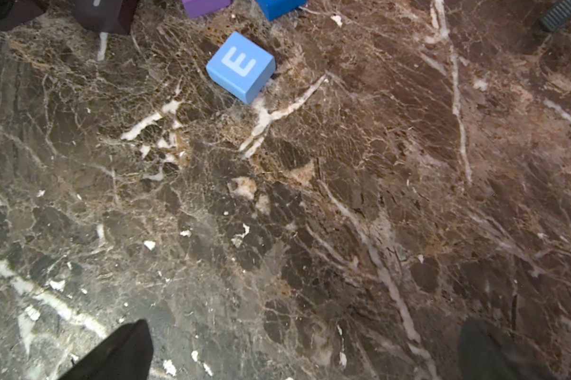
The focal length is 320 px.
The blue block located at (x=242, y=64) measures 0.034 m across.
